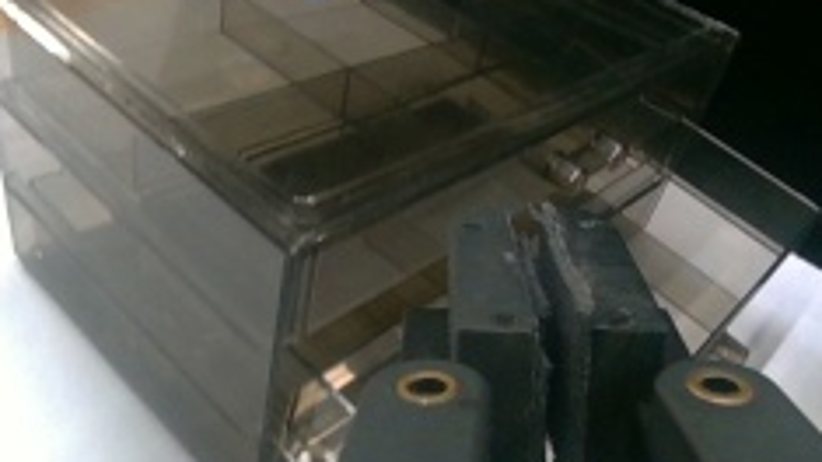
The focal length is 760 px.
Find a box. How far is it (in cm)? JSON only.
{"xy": [243, 169], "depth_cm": 16.2}
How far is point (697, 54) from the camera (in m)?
0.278
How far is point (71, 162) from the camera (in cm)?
20.1
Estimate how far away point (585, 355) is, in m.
0.079
